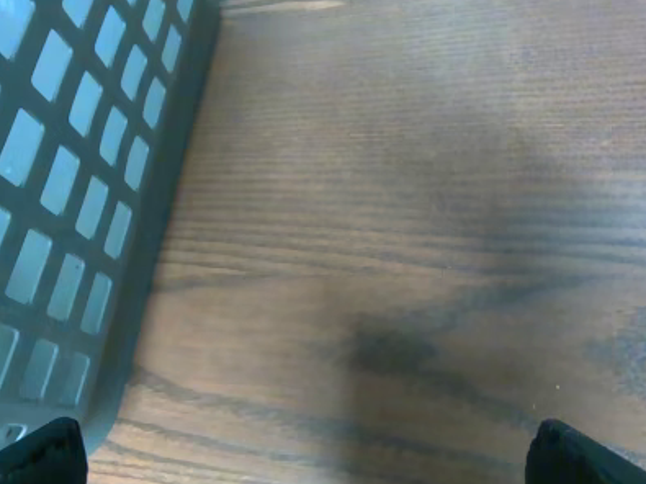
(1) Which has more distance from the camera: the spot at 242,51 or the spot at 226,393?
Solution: the spot at 242,51
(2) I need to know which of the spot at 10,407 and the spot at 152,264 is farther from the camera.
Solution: the spot at 152,264
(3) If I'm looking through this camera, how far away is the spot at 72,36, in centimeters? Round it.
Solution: ~20 centimetres
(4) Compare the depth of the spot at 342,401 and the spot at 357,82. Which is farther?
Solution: the spot at 357,82
